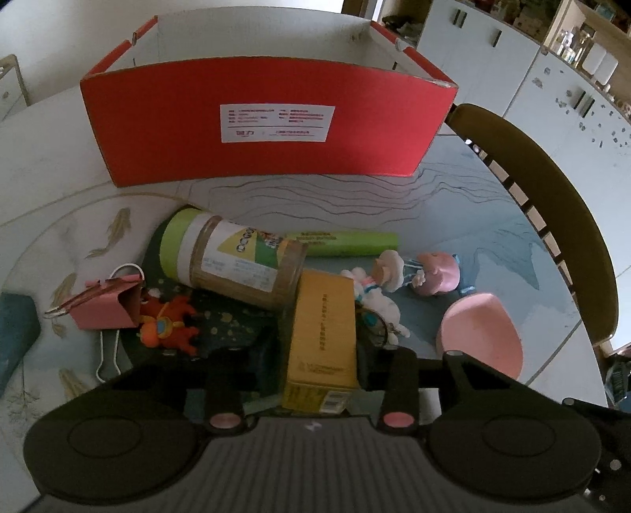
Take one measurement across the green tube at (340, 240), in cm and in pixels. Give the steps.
True size ≈ 1.7 cm
Endpoints: (340, 231), (341, 257)
Apparent size = √((341 - 340)² + (257 - 231)²) = 26 px
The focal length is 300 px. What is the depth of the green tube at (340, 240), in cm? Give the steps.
Distance from the camera = focal length · true size / apparent size = 300 · 1.7 / 26 = 19.6 cm
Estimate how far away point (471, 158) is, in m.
0.310
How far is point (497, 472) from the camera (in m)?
0.036
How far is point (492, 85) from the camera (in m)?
1.360
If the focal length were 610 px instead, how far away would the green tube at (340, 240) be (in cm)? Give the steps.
Distance from the camera = focal length · true size / apparent size = 610 · 1.7 / 26 = 39.9 cm
